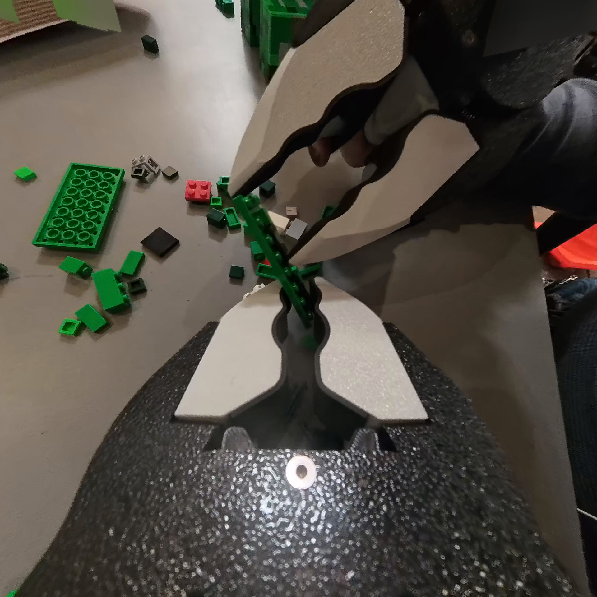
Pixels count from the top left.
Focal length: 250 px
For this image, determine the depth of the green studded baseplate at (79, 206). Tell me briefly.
About 15.5 centimeters.
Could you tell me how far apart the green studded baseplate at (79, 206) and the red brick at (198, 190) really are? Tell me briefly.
7.1 centimeters
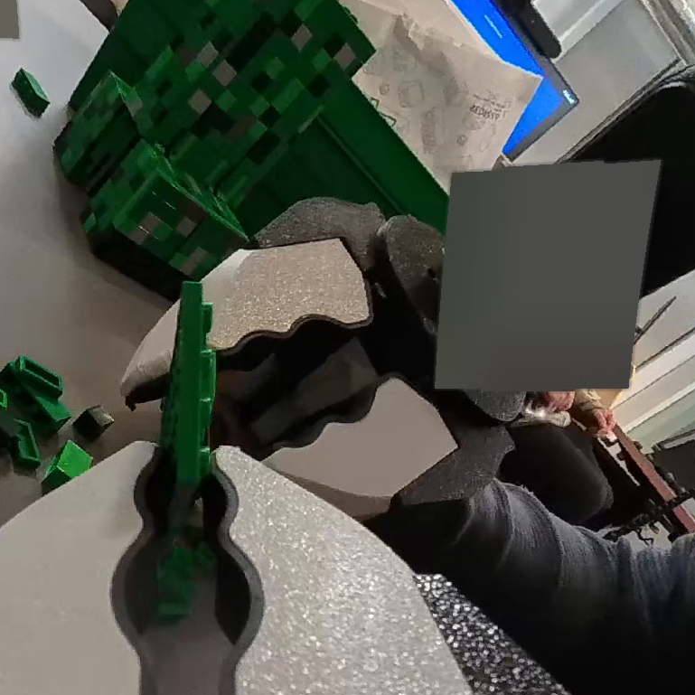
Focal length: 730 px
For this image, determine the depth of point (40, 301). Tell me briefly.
About 27.2 centimeters.
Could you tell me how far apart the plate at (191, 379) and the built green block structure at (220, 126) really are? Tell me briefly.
28.3 centimeters
